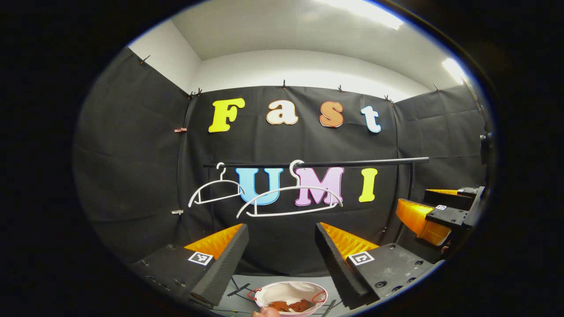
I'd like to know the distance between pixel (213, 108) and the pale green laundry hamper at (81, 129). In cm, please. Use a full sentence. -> I don't see a pale green laundry hamper.
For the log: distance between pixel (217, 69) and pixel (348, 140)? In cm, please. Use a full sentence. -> Measured point to point, pixel (217, 69) and pixel (348, 140) are 161 cm apart.
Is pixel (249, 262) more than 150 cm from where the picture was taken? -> no
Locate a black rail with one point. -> (317, 164)
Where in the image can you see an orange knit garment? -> I can't tell, because I don't see any orange knit garment.
